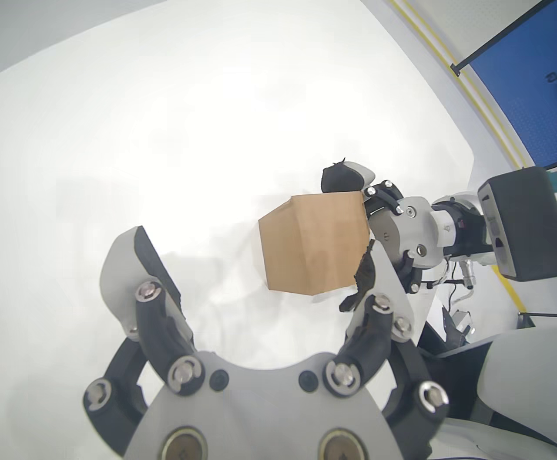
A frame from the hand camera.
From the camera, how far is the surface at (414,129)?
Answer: roughly 410 mm
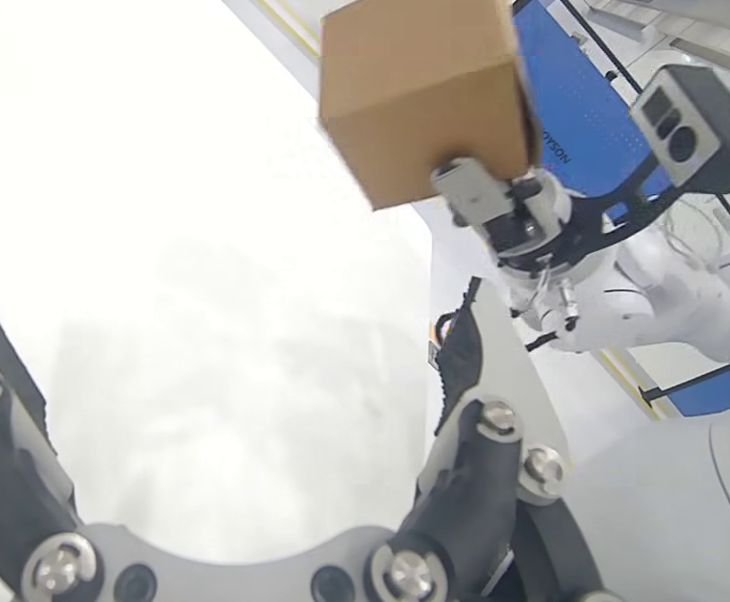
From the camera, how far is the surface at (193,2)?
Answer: roughly 602 mm
